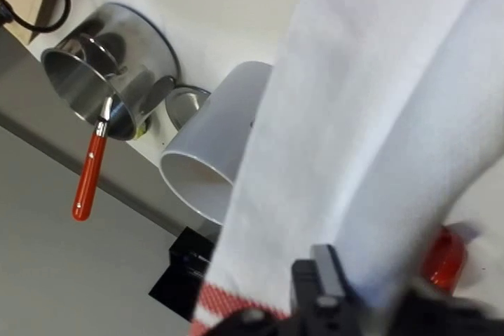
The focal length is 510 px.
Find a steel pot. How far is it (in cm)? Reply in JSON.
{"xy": [113, 60], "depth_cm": 40.4}
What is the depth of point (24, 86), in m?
1.372
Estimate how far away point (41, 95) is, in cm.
137.7
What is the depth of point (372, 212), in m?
0.143
